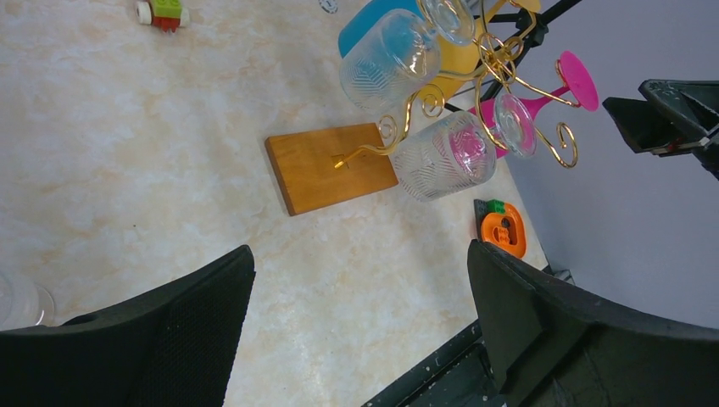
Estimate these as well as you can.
What's the depth to pixel column 204, row 370? [mm] Just the number.
101
Camera distance of pixel column 377, row 24? [mm] Just the number.
312
What's the camera-distance offset of pixel column 479, row 354 beyond pixel column 388, row 91? [mm] Just the number.
329
Which object has the greater depth, pixel column 154, row 310 or pixel column 275, row 330?
pixel column 275, row 330
What is the distance between the camera and pixel column 629, row 45? [mm] Just the number.
724
How much distance lies between pixel column 154, row 310 and pixel column 629, row 45, point to point? [mm] Just the number.
927
Let me check the distance from pixel column 204, row 370 to pixel column 377, row 24. [mm] Just the number.
296
how far is pixel column 479, row 354 from pixel column 275, row 330 in real life
[mm] Just the number.
391
